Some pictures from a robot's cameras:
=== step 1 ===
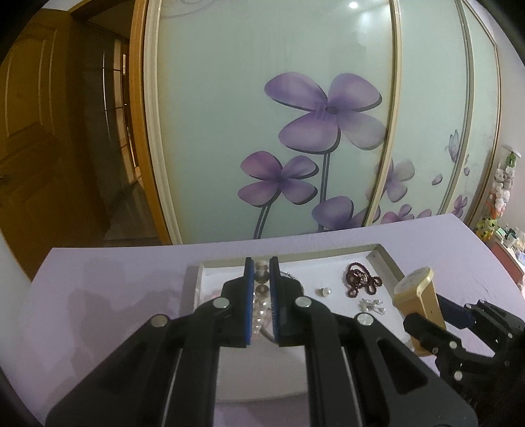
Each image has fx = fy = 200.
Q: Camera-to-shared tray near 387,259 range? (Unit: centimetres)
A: 28.3
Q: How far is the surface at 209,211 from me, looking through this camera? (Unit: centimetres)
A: 68.9
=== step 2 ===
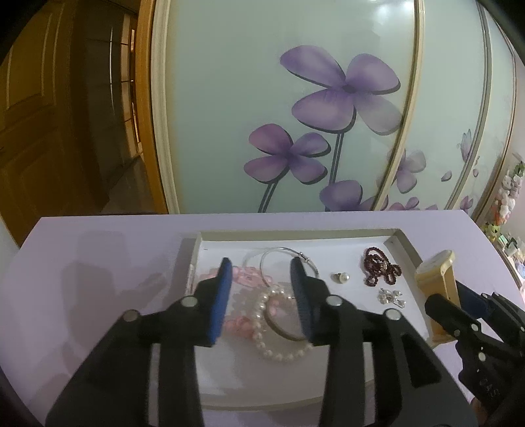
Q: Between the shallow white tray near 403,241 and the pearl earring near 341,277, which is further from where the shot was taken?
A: shallow white tray
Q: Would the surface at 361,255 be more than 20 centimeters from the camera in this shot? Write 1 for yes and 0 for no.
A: 1
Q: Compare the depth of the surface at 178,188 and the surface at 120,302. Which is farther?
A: surface at 178,188
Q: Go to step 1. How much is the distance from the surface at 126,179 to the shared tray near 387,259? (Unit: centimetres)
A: 265.2
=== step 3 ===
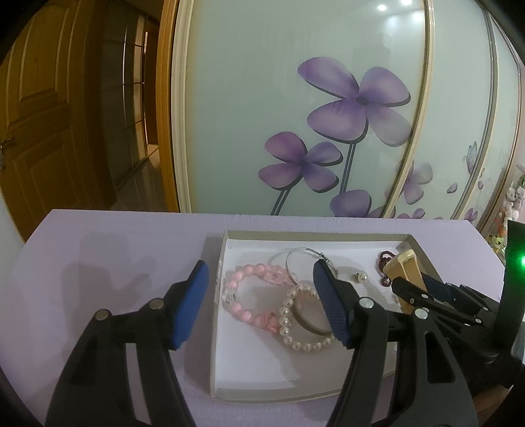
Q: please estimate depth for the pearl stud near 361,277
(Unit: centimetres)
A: 22.3
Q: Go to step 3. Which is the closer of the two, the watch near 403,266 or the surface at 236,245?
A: watch near 403,266
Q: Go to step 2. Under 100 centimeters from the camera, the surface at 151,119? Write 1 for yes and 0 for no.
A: 1
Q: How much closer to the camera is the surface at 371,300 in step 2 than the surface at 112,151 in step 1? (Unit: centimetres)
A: 149.6
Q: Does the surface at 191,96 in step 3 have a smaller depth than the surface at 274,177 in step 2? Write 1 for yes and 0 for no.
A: 1
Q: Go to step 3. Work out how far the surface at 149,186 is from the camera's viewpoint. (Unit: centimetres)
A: 185.7
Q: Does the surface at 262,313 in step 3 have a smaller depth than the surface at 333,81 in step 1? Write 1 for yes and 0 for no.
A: 1
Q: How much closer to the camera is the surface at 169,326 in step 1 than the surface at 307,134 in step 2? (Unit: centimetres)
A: 50.6
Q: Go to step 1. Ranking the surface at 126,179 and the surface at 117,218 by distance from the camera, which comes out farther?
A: surface at 126,179
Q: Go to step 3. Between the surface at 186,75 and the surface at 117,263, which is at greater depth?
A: surface at 186,75
